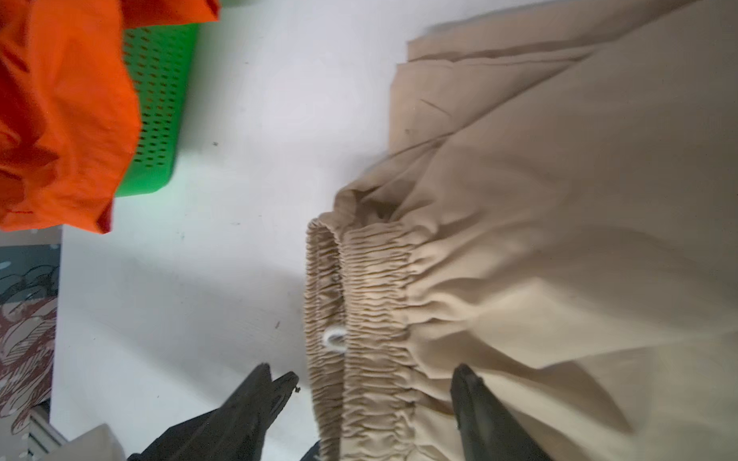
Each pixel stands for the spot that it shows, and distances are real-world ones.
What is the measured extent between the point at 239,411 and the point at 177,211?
31.4 centimetres

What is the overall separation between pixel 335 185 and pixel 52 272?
0.584 metres

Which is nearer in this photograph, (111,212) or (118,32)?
(118,32)

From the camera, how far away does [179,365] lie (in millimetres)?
316

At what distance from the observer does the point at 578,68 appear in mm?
163

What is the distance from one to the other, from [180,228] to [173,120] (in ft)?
0.372

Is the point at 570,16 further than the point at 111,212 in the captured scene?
No

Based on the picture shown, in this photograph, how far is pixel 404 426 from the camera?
0.167 m

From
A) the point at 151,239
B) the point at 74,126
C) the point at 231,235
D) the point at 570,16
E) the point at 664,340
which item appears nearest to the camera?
the point at 664,340

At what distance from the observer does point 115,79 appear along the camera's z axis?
0.187 m

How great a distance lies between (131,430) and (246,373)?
0.766ft

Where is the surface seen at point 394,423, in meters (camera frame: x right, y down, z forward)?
(0.015, 0.110, 0.167)

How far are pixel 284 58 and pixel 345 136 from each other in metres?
0.100

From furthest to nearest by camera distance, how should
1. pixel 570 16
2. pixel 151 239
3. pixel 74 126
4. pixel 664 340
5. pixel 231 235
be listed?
pixel 151 239 → pixel 231 235 → pixel 74 126 → pixel 570 16 → pixel 664 340

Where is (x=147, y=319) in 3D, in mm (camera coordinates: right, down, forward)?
(-282, 106, 337)

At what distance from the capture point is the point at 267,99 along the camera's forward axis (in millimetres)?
257

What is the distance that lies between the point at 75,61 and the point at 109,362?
374 millimetres

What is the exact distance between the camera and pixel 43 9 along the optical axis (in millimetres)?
175

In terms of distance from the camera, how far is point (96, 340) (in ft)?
1.257

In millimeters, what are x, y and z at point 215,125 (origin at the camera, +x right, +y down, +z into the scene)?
(-166, -107, 284)

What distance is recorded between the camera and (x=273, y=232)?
0.258 m

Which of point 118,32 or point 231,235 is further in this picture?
point 231,235

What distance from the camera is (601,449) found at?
146mm
